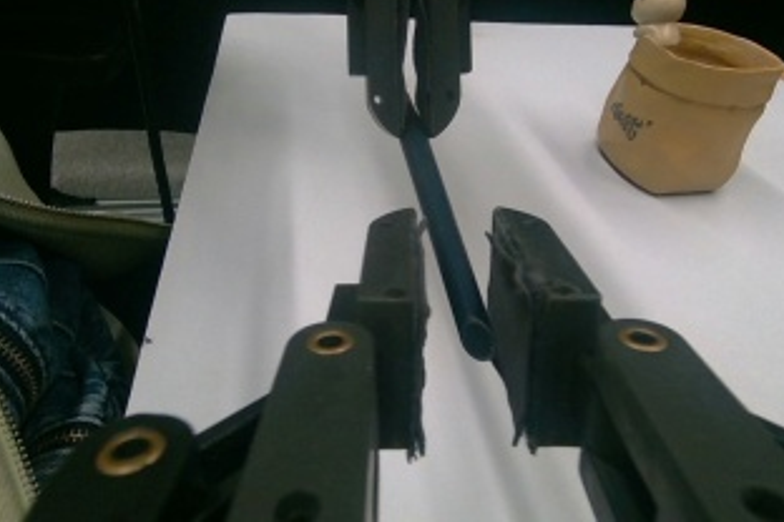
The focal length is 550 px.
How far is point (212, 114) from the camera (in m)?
0.344
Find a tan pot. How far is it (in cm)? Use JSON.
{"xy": [687, 109], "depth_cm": 28.2}
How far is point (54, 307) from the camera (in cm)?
24.4
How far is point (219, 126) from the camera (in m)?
0.334
